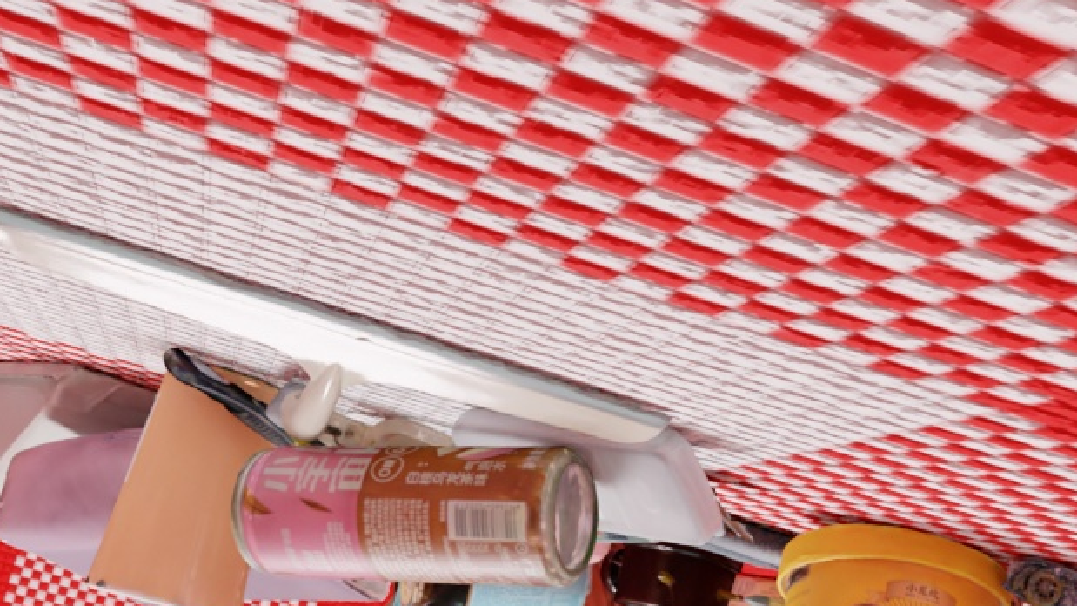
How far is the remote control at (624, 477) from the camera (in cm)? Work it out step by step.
Opposite edges: (455, 443), (703, 468)
True size parallel to the image plane ~ 10.8 cm
Apparent size = sqrt((703 - 455)**2 + (468 - 443)**2) = 249 px
Focal length ~ 1600 px
Distance = focal length * true size / apparent size = 1600 * 10.8 / 249 = 69.4 cm
